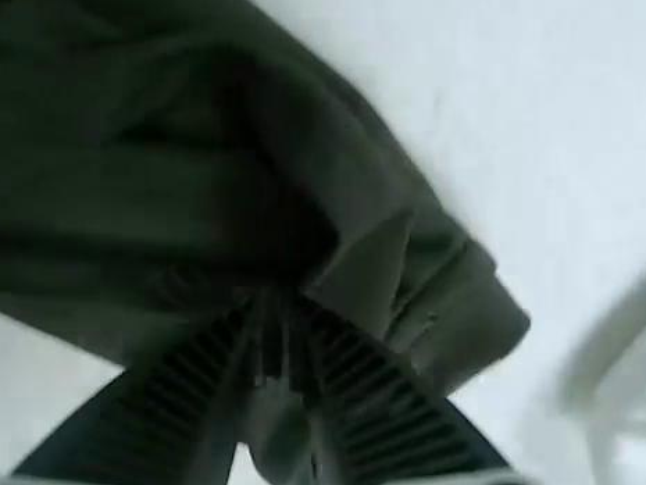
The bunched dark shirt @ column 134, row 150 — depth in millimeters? 159 mm
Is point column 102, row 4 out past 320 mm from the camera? no
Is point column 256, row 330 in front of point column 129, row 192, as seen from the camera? yes
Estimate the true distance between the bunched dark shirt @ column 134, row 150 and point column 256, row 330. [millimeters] 67 mm
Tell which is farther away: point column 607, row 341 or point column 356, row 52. point column 607, row 341
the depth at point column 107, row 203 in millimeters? 161 mm
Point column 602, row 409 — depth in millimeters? 182 mm
